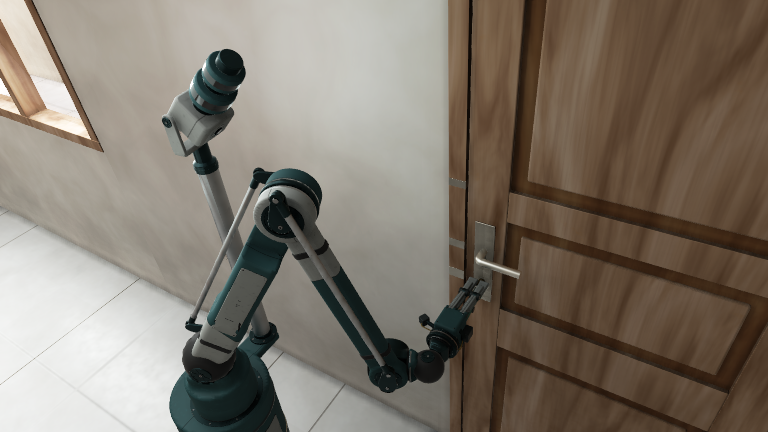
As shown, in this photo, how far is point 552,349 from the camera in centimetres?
158.2

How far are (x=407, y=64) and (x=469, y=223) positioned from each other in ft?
1.532

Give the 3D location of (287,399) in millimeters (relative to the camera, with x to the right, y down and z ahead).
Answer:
(-468, 890, 2536)

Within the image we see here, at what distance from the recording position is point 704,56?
3.082 feet

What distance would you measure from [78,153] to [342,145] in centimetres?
184.7

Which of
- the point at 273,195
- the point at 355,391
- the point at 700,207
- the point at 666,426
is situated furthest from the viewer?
the point at 355,391

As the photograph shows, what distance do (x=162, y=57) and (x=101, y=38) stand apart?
0.347m

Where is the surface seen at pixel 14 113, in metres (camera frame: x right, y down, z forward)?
(-2.037, -0.565, 2.881)

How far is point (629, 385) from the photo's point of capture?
1494 millimetres

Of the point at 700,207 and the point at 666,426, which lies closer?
the point at 700,207

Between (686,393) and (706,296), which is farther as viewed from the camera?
(686,393)

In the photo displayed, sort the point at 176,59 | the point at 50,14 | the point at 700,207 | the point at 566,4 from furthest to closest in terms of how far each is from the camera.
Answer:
the point at 50,14
the point at 176,59
the point at 700,207
the point at 566,4

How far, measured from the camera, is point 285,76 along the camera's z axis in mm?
1589

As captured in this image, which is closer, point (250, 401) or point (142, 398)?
point (250, 401)

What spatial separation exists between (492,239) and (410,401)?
116.9 centimetres

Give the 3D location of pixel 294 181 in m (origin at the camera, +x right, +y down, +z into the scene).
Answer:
(-0.175, -0.068, 1.024)

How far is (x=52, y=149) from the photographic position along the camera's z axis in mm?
2896

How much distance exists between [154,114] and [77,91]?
1.756 feet

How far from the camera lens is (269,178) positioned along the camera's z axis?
41.93 inches

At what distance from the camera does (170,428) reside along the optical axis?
2463mm

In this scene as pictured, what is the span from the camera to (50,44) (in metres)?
2.236

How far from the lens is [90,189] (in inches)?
115.26

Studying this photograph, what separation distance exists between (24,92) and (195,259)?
128.7 cm
